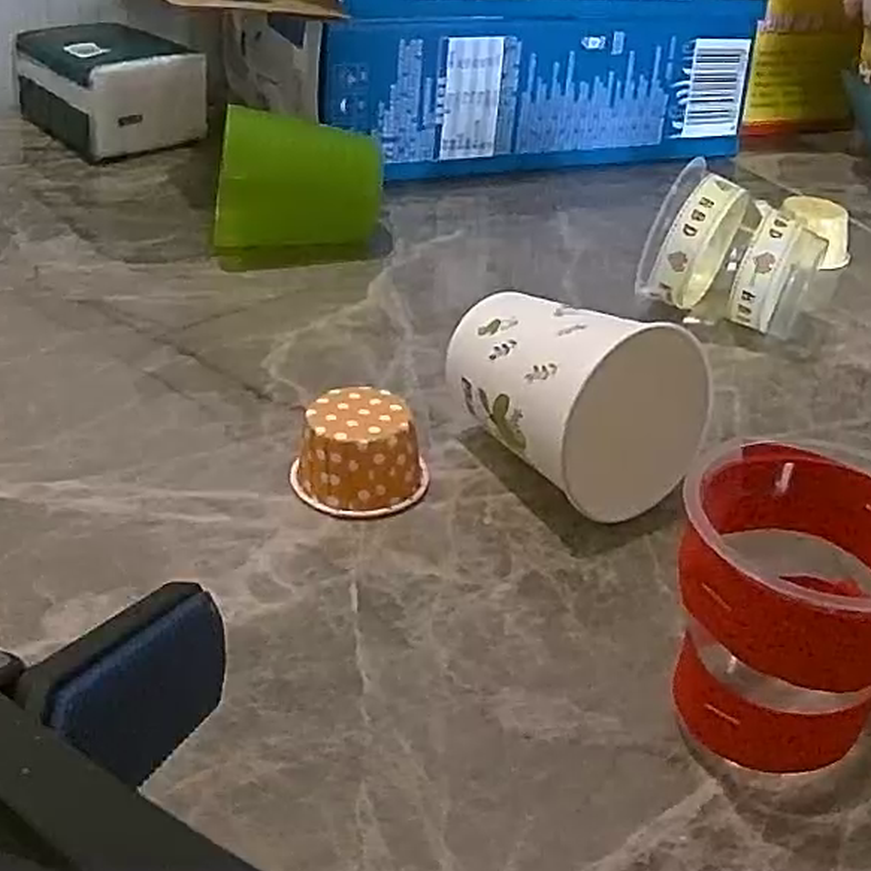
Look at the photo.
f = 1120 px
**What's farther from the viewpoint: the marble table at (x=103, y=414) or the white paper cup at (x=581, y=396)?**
marble table

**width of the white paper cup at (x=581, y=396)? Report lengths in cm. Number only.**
6.1

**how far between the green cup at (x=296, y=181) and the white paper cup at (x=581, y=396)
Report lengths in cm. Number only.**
24.7

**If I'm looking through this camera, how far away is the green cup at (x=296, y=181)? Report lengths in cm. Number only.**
53.3

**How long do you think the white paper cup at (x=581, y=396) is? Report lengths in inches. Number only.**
3.7

